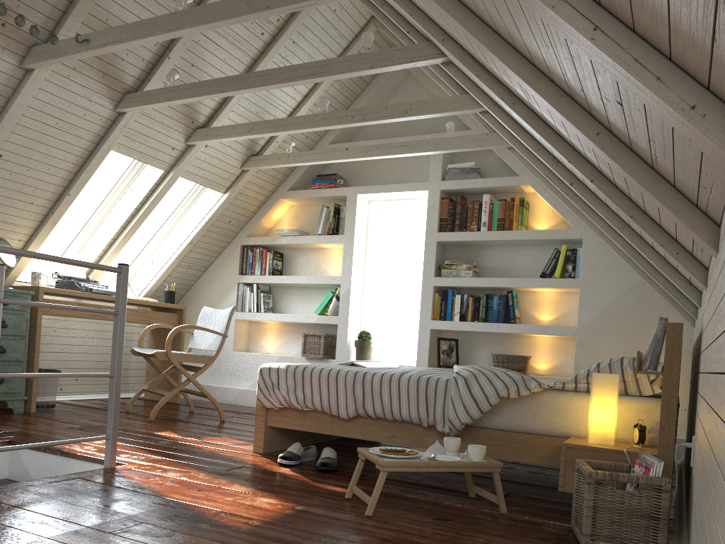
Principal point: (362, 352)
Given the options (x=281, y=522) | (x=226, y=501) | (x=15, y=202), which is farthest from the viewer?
(x=15, y=202)

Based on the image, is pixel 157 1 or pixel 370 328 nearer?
pixel 157 1

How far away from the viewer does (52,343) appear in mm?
4661

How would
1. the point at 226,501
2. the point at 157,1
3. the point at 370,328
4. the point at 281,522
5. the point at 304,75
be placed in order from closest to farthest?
the point at 281,522 < the point at 226,501 < the point at 304,75 < the point at 157,1 < the point at 370,328

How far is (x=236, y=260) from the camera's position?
18.0 ft

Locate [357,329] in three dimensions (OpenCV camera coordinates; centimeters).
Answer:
(-4, -19, 509)

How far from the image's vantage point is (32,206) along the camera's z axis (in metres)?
3.95

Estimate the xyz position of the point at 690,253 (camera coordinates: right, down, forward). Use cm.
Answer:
(96, -29, 182)

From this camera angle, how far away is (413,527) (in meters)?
1.96

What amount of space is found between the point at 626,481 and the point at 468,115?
3423 millimetres

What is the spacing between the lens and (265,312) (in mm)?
5385

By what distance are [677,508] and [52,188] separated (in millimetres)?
3884

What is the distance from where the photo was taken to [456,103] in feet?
11.1

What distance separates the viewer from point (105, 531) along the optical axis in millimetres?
1702

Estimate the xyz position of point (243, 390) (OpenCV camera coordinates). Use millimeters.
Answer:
(-1010, 321, 5301)

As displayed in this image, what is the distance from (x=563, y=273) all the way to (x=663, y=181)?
10.2 feet

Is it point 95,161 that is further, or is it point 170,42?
point 95,161

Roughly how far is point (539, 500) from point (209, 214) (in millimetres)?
3598

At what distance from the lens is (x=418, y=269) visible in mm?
5075

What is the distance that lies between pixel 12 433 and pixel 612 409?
2813 millimetres

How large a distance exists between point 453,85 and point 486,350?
1929 millimetres

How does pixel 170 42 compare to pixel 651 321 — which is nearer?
pixel 170 42

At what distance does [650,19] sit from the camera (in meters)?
0.73
